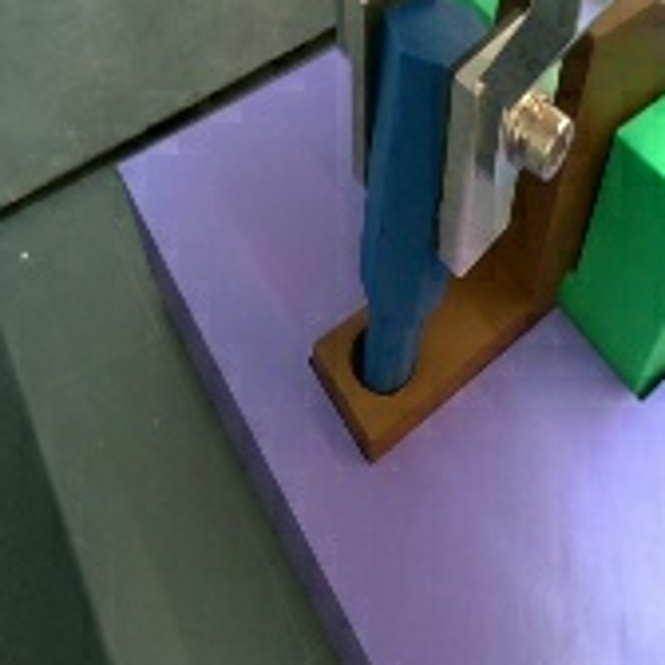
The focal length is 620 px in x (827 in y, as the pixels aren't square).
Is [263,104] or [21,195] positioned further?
[21,195]

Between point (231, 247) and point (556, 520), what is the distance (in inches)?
4.89

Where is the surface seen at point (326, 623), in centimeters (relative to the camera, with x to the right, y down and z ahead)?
(-0.1, 6.7, 19.2)

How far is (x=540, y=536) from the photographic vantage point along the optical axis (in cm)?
16.1

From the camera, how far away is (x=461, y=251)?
131mm

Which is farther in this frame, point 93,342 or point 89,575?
point 93,342

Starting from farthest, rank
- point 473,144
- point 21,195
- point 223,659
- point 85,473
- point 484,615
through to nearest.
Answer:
1. point 21,195
2. point 85,473
3. point 223,659
4. point 484,615
5. point 473,144

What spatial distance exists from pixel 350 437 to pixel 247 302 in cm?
5.1

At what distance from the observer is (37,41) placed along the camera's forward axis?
303 mm

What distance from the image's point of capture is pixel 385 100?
0.124 m

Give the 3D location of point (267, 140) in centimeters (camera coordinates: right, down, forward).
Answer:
(-2.5, -5.6, 24.2)

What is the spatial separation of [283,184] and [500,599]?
13.3 centimetres

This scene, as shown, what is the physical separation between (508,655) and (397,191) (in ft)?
0.290

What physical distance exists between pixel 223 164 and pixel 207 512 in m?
0.097

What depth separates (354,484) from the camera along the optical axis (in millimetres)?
173

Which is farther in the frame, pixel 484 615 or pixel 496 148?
pixel 484 615

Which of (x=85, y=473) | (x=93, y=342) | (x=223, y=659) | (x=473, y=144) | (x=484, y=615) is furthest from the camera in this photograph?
(x=93, y=342)

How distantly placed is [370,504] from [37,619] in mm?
102

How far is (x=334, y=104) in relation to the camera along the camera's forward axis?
0.820 ft

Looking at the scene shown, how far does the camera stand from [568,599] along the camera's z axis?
15.3 cm

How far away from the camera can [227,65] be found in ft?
1.102

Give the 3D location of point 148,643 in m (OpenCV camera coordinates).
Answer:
(-0.060, 0.077, 0.210)

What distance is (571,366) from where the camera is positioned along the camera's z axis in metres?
0.185
